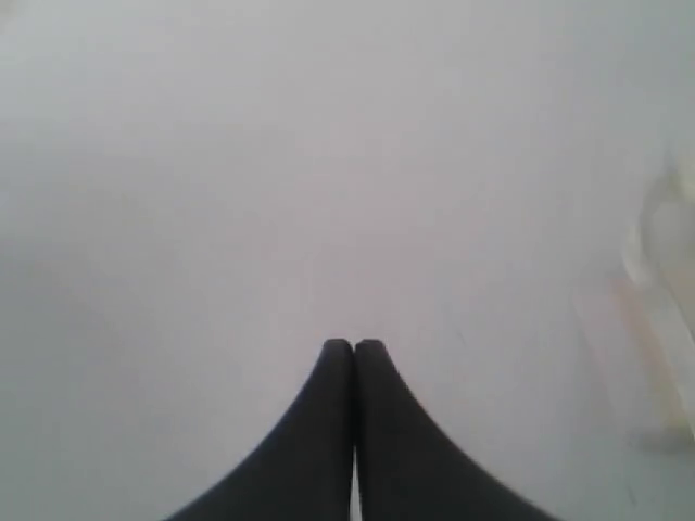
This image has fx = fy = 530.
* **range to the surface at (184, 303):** 0.421 m
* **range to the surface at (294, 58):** 0.553 m
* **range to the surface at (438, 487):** 0.065 m
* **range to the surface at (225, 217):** 0.461 m
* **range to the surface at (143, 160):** 0.501 m
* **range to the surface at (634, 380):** 0.351 m
